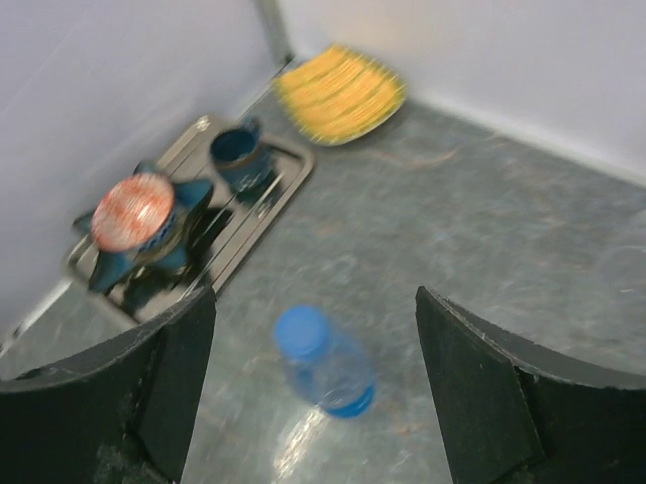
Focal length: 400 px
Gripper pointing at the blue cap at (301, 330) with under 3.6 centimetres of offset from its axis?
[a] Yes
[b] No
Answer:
[b] No
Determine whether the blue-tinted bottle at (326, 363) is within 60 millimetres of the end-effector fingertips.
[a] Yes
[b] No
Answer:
[b] No
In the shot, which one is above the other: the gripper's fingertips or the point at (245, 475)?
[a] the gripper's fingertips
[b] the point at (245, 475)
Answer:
[a] the gripper's fingertips
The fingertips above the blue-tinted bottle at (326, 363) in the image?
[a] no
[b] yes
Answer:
[b] yes
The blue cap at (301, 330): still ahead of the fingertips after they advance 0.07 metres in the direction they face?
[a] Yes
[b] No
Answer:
[b] No
